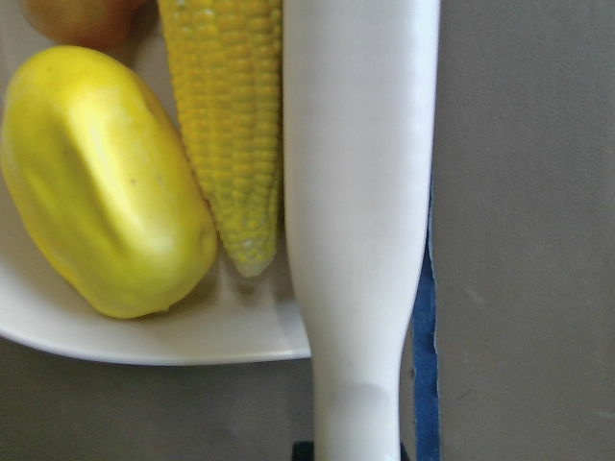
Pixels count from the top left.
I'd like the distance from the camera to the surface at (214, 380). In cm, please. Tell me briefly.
20.6 centimetres.

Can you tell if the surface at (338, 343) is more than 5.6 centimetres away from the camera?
Yes.

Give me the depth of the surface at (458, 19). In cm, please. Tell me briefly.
16.1 centimetres from the camera.

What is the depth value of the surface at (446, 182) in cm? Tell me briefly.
17.2 centimetres from the camera.

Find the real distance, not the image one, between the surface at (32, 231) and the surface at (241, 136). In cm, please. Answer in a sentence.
I get 7.6 centimetres.

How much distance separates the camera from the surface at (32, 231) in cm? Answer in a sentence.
It's about 14.1 centimetres away.

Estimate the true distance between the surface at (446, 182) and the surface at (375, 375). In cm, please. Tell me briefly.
About 9.4 centimetres.

